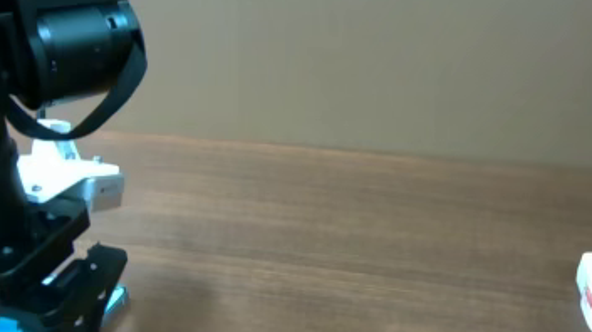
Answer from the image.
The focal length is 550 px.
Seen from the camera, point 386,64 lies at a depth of 0.60 m.
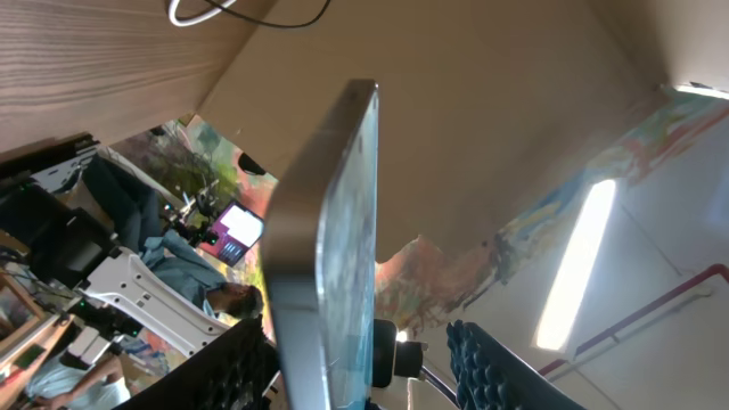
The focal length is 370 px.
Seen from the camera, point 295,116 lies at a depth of 0.90 m.
